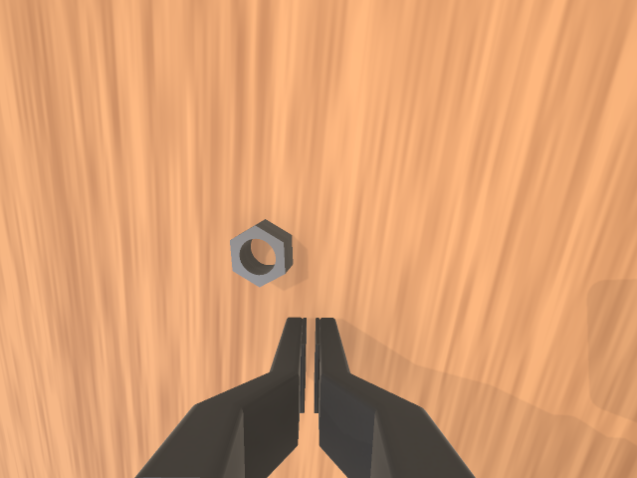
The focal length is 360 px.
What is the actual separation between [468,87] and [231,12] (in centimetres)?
6.3

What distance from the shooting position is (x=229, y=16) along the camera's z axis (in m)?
0.09

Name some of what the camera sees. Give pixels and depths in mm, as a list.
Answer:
- nut (251, 264): 107 mm

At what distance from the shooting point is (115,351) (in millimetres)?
134

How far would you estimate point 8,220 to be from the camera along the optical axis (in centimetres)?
12.7

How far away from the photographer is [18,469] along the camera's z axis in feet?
0.55

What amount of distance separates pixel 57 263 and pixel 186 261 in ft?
0.17

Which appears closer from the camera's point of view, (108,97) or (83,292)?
(108,97)

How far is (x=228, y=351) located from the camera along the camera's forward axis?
4.84 inches

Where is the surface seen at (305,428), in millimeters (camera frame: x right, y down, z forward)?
(-5, 66, 125)

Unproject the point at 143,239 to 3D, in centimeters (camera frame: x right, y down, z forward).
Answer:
(-5.8, 0.0, 11.8)

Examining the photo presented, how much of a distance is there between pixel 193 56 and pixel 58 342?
0.12m

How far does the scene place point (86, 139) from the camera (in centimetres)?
11.2

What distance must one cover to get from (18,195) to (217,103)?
0.08 meters

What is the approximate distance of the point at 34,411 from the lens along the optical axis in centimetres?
15.3

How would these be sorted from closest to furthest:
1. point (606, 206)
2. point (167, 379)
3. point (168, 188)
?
point (606, 206) → point (168, 188) → point (167, 379)

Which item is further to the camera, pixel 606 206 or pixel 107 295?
pixel 107 295

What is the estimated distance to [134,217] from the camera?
4.58 inches
